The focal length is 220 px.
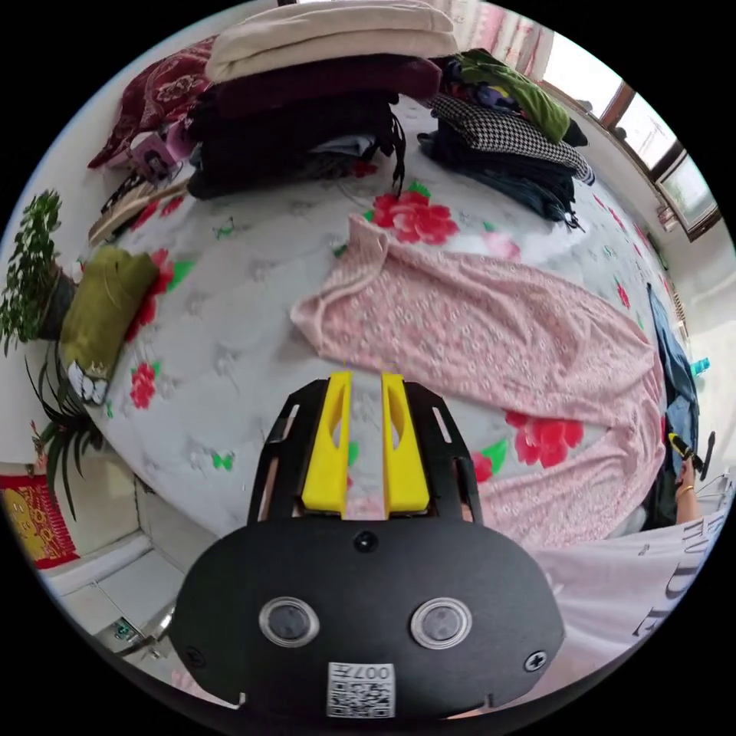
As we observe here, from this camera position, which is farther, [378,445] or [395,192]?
[395,192]

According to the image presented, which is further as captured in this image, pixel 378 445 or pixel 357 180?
pixel 357 180

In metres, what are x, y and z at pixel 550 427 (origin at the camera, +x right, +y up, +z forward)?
(0.274, -0.082, 0.252)

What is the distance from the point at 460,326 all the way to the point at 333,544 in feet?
0.93

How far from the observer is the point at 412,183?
1.047 ft

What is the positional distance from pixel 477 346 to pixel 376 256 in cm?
18.5

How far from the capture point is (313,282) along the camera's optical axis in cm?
27.6

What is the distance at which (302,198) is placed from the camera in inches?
11.99

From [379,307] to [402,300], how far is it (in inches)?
1.35

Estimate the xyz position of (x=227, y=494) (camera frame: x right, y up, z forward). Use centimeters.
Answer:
(-19.0, -16.1, 22.3)

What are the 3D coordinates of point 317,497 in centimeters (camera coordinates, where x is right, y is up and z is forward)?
(-1.7, -4.0, 6.2)

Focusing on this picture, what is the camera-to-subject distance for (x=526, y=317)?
0.28 meters

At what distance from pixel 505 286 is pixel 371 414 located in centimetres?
28.5

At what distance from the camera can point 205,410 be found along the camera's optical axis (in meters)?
0.24

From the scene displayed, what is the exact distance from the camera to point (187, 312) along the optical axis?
264 millimetres

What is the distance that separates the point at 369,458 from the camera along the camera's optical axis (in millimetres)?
244

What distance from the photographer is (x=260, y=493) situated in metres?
0.06

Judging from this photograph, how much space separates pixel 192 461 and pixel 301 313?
0.857ft

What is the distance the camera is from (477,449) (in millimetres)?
247

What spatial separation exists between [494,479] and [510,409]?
98mm
